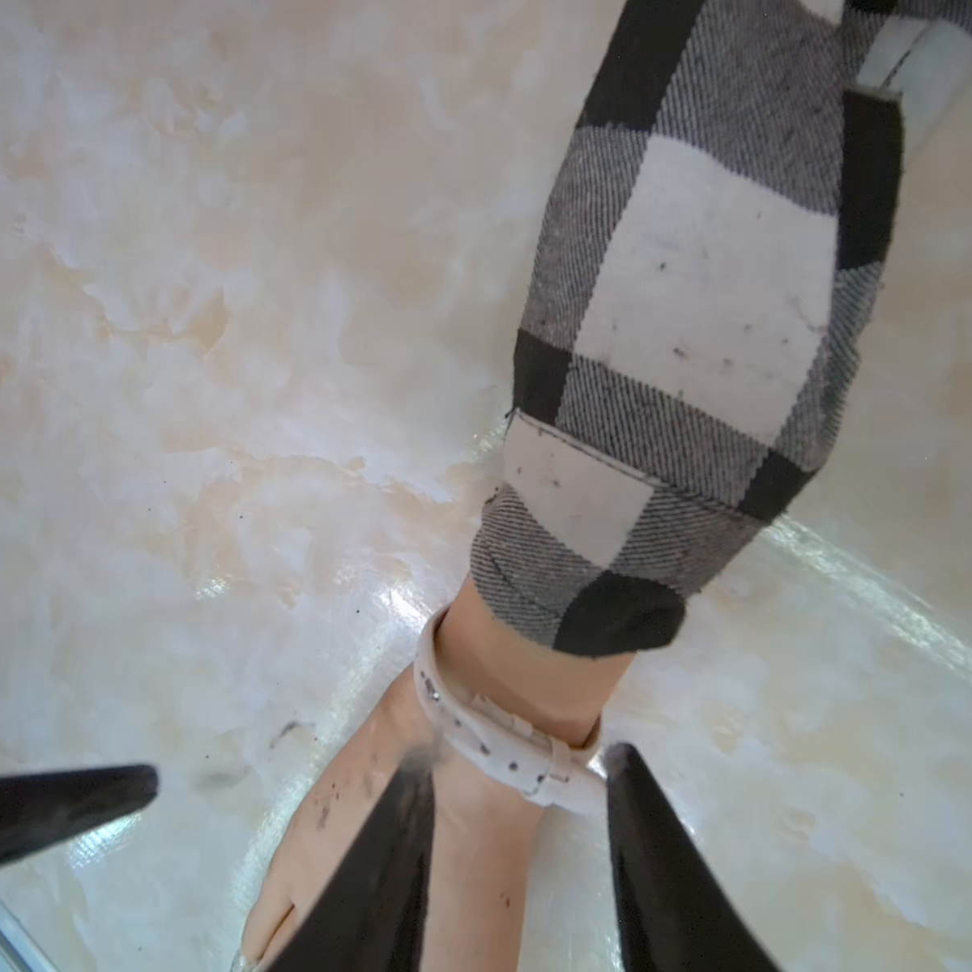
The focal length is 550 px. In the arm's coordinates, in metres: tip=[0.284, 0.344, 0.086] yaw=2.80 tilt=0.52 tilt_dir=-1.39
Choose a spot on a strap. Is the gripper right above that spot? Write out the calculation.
Strap: at (535, 771)
Where the gripper would land: (541, 726)
Error right in the image ≈ -0.002 m
Error up in the image ≈ -0.009 m
Image right, in the arm's axes = (cos(yaw), sin(yaw)) = (cos(2.80), sin(2.80)) = (-0.942, 0.335)
Image up, in the arm's axes = (-sin(yaw), cos(yaw)) = (-0.335, -0.942)
Move = error right × image right + error up × image up = -0.002 × (-0.942, 0.335) + (-0.009) × (-0.335, -0.942) = (0.005, 0.008) m
Goal = tip + move = (0.284, 0.344) + (0.005, 0.008) = (0.289, 0.352) m
Length of the move = √(0.005² + 0.008²) = 0.009 m
Lined up (within 0.02 m)? 0.009 < 0.02, so yes
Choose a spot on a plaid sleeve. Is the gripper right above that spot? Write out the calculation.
Plaid sleeve: at (718, 220)
Where the gripper would land: (541, 726)
Error right in the image ≈ 0.032 m
Error up in the image ≈ 0.088 m
Image right, in the arm's axes = (cos(yaw), sin(yaw)) = (cos(2.80), sin(2.80)) = (-0.942, 0.335)
Image up, in the arm's axes = (-sin(yaw), cos(yaw)) = (-0.335, -0.942)
Move = error right × image right + error up × image up = 0.032 × (-0.942, 0.335) + 0.088 × (-0.335, -0.942) = (-0.060, -0.072) m
Goal = tip + move = (0.284, 0.344) + (-0.060, -0.072) = (0.224, 0.272) m
Length of the move = √((-0.060)² + (-0.072)²) = 0.094 m
Lined up (within 0.02 m)? 0.094 ≥ 0.02, so no
